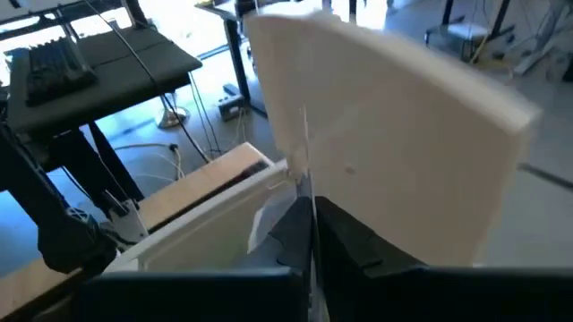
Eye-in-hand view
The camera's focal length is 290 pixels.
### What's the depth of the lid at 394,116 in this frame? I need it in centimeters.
11.8 cm

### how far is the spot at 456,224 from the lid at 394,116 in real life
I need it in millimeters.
52 mm

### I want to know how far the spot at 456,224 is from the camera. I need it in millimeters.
120 mm

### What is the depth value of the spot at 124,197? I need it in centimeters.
75.7 cm

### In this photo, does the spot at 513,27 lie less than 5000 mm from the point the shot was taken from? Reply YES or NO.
YES

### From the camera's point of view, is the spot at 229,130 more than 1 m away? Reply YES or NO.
YES

